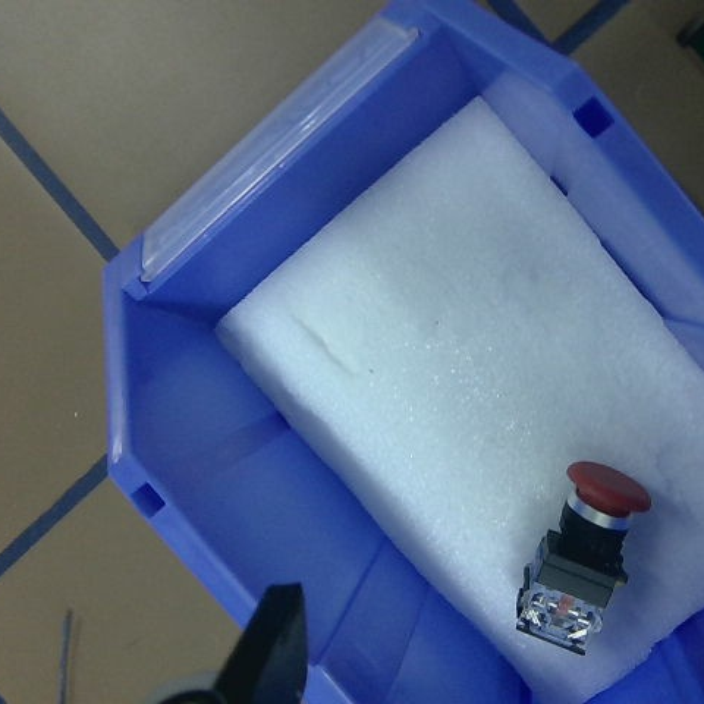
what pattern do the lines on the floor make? a tile grid
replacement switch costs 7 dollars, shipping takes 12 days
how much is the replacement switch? 7 dollars
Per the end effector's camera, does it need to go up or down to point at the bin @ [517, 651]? Down.
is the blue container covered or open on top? open on top
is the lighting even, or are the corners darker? corners are darker
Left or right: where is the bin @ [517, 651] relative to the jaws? Right.
